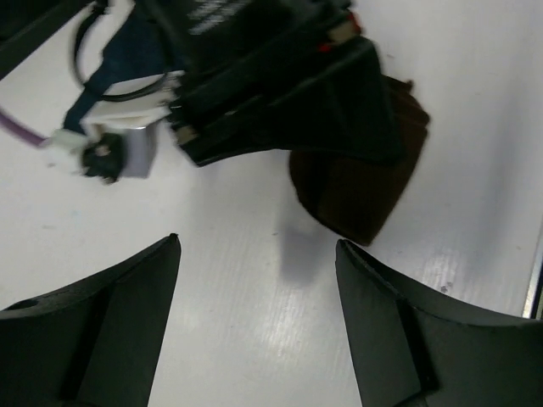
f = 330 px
Straight-line distance, the surface at (121, 202) to the surface at (153, 322), in mm? A rough figure will do.
194 mm
Give me the range from the camera to the surface at (137, 121). Report lengths in mm. A rough figure will do.
169 mm
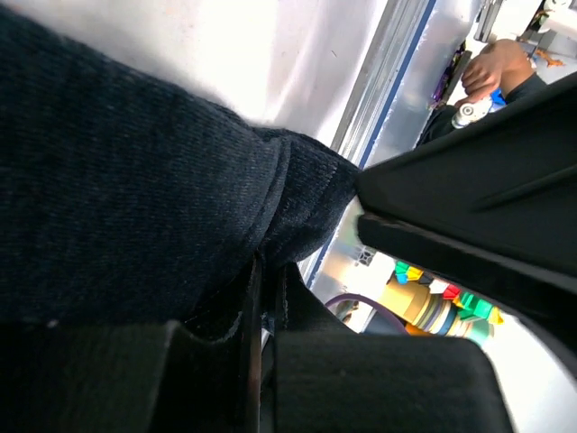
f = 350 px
Straight-line distance, the surface at (530, 405) to the surface at (389, 14), in mm? A rough figure will do.
3024 mm
Give me the range from the camera to the surface at (389, 14). Report lengths in mm. A rough figure will do.
173 mm
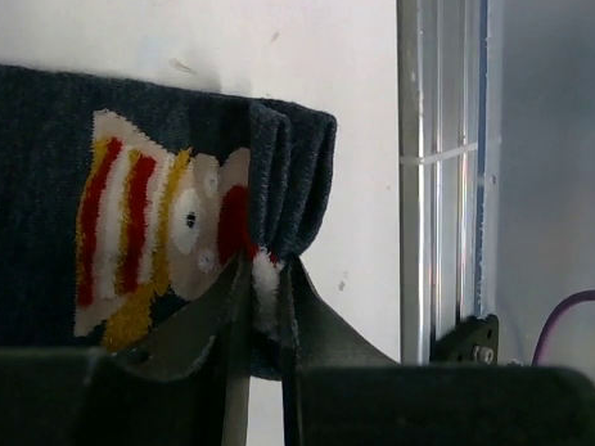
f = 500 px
Straight-line distance, the surface at (234, 212) to the surface at (99, 31), in mm? A rough figure will do.
59 mm
Give me the range from the camera to the surface at (536, 176). Report lengths in mm. A rough figure will do.
369 mm
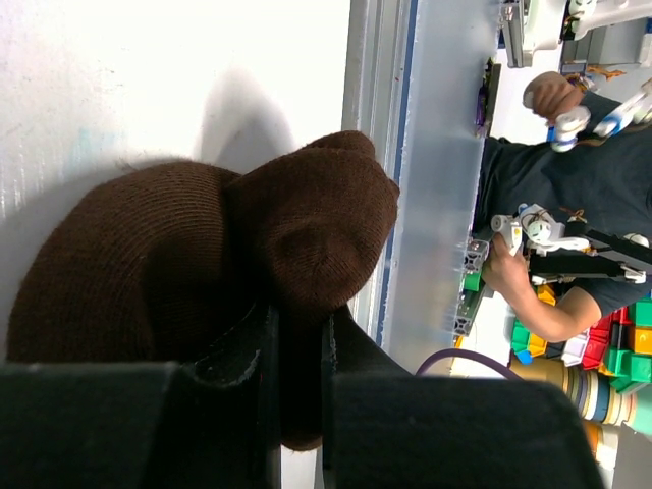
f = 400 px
Straight-line distance, the surface at (183, 319) to the surface at (206, 311), in mm? A rough figure will do.
7 mm
Give me the range from the camera to the surface at (123, 28). Report lengths in mm. A rough figure will do.
86 mm
